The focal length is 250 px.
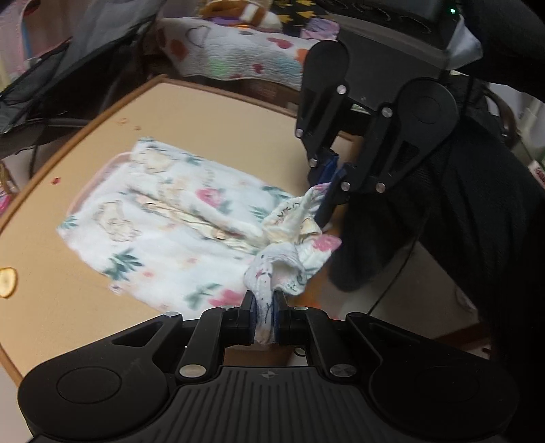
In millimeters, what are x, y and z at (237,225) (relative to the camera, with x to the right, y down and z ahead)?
(-28, -10, 214)

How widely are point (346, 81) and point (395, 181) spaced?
7.3 centimetres

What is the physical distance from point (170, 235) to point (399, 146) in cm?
18.1

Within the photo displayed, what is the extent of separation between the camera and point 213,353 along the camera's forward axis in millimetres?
71

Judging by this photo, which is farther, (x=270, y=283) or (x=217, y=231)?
(x=217, y=231)

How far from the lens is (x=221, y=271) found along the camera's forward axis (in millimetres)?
197

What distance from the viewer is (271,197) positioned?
0.248 metres

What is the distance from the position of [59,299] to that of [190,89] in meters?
0.375

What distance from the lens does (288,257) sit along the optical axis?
0.164 meters

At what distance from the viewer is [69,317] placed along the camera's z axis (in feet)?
0.566

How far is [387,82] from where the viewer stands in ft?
0.406

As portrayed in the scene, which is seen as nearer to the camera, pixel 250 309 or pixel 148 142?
pixel 250 309

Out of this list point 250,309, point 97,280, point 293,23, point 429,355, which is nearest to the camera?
point 429,355

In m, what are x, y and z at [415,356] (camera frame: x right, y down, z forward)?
(0.042, 0.034, 0.060)

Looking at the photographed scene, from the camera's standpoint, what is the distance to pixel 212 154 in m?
0.293

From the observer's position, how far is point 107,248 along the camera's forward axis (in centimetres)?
18.9

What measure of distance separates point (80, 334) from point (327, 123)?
264mm
